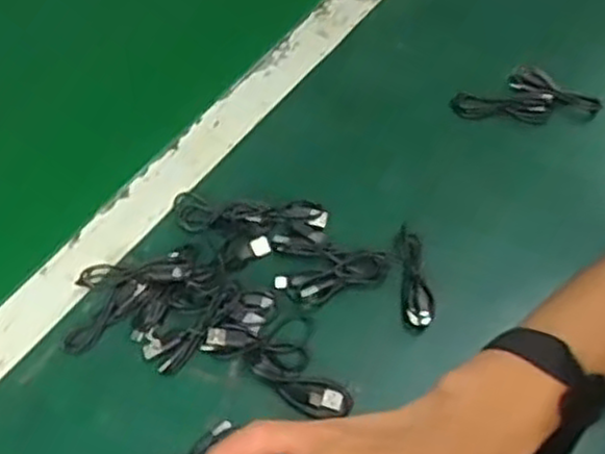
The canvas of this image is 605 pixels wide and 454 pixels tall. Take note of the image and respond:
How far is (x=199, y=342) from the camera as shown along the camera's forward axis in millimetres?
530

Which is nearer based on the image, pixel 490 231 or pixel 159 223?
pixel 159 223

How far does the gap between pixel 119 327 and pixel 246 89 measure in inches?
8.74

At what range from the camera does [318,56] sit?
0.639 m

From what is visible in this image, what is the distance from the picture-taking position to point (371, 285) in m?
0.549

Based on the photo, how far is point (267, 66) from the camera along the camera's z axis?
64.5 cm

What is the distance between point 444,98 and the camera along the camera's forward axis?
63.2 cm

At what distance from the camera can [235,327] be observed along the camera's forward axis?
535 millimetres

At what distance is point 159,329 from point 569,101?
0.361 m

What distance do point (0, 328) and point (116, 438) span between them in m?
0.115

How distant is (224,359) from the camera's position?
528mm

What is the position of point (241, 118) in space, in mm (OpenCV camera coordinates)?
(-49, -87, 625)

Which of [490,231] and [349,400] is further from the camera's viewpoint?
[490,231]

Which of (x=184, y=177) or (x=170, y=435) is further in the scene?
(x=184, y=177)

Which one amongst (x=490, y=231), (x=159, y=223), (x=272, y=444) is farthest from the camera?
(x=490, y=231)

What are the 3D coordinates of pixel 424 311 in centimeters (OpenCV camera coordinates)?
(8.4, 5.9, 53.6)

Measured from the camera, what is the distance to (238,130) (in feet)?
2.041

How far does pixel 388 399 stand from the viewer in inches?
20.50

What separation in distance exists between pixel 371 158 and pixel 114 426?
0.943 ft

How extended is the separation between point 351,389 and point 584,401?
0.163 meters

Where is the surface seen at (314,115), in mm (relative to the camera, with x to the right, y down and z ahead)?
(10, -90, 627)

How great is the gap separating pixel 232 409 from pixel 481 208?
0.892 feet

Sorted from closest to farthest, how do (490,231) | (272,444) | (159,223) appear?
(272,444) → (159,223) → (490,231)
